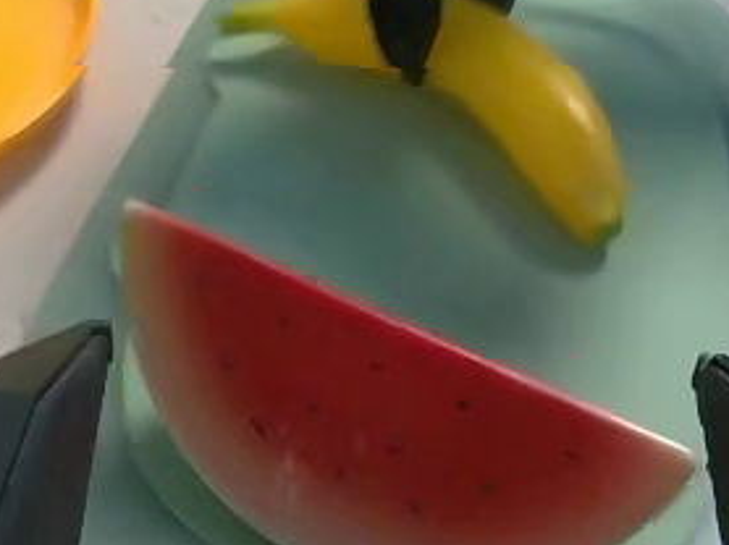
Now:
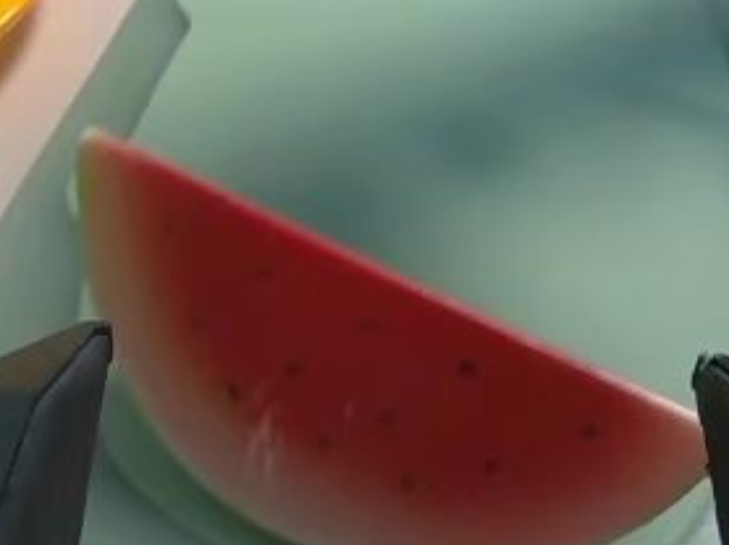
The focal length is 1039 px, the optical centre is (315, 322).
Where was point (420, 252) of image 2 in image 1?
[432, 299]
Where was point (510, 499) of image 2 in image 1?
[506, 520]
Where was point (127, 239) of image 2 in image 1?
[164, 297]
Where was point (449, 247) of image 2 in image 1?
[459, 294]
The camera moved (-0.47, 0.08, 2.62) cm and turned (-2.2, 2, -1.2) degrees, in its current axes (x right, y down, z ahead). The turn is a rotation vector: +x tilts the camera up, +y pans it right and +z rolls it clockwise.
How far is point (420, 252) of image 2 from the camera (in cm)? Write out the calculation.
Same point in image 1: (432, 299)
Lens distortion: small
With the camera's turn undone = (432, 299) rotated by (2.2, -2, 1.2) degrees = (396, 261)
Parallax in x = 396 - 420 = -24 px
Pixels from centre = 396 - 315 = 81 px
Depth = (focal length × move right - pixels from centre × move ahead) / parallax = (1039 × (-0.47) - 81 × 2.62) / (-24) = (-488.33 - 212.22) / (-24) = -700.55 / (-24) = 29.2 cm
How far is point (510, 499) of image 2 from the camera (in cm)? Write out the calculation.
Same point in image 1: (506, 520)
Lens distortion: small
With the camera's turn undone = (506, 520) rotated by (2.2, -2, 1.2) degrees = (464, 481)
Parallax in x = 464 - 510 = -46 px
Pixels from centre = 464 - 315 = 149 px
Depth = (focal length × move right - pixels from centre × move ahead) / parallax = (1039 × (-0.47) - 149 × 2.62) / (-46) = (-488.33 - 390.38) / (-46) = -878.71 / (-46) = 19.1 cm
